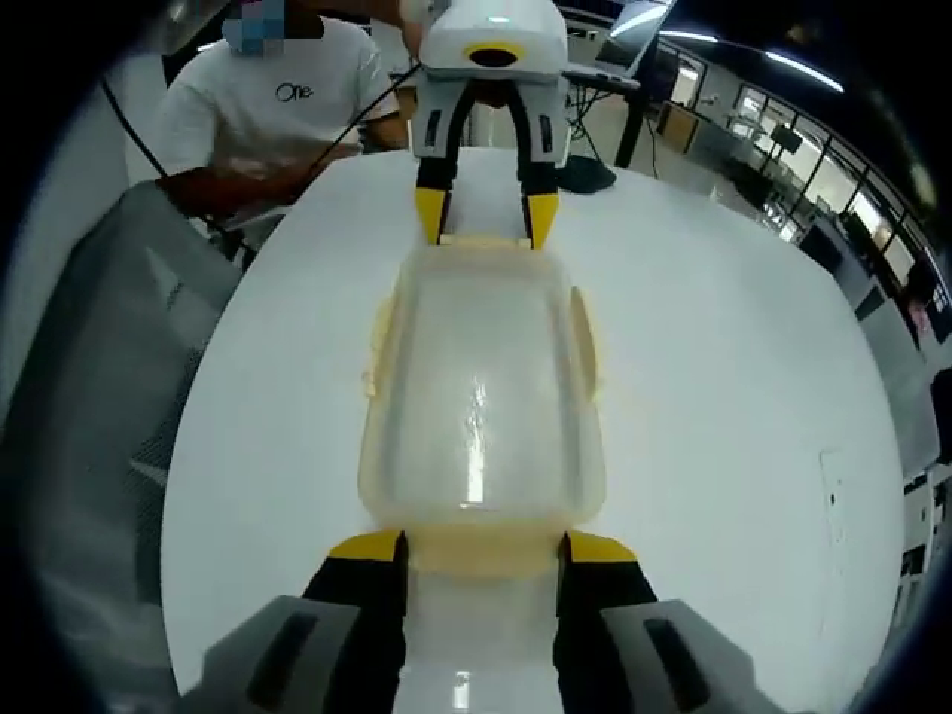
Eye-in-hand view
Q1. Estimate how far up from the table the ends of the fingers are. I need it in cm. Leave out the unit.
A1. 2.8

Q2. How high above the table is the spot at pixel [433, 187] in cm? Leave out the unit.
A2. 6.6

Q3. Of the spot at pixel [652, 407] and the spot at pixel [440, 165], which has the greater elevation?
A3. spot at pixel [440, 165]

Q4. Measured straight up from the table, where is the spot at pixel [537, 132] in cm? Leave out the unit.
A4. 10.8

